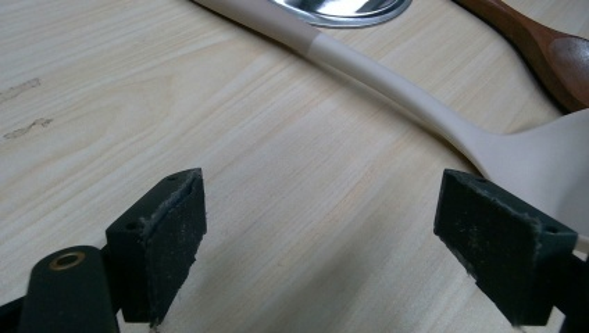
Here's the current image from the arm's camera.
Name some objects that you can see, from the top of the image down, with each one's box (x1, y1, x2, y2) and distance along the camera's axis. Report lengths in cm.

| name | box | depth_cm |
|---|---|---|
| brown wooden spoon | [453, 0, 589, 114] | 19.0 |
| beige ladle | [194, 0, 589, 234] | 15.9 |

